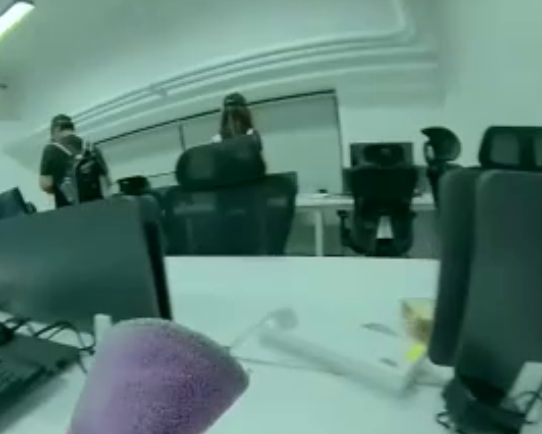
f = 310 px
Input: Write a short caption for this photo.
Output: Office desks with a purple object up close
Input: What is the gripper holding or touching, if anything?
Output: A purple object with a rough texture is close to the camera at the bottom, but it isn't clear whether it is being held or is part of the gripper.
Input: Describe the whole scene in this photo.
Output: This is an office with pale desks, dark mesh chairs and computer monitors, all with a greenish tint. Two people are in the background near the far wall, one of them wearing a backpack. A purple, rough-textured object is in the foreground, with a cable and a few small items on the desk behind it.
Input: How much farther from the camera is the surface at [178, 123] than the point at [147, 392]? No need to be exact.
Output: Roughly 3.6 meters.
